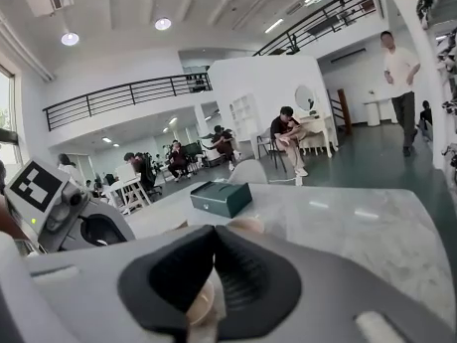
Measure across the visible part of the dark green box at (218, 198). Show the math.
Actual size ≈ 28.0 cm
Opposite edges: (189, 196), (251, 202)
Apparent size = √((251 − 189)² + (202 − 196)²) = 62 px
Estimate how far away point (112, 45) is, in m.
4.392
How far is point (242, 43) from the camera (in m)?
6.730
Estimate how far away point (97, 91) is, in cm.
424.2
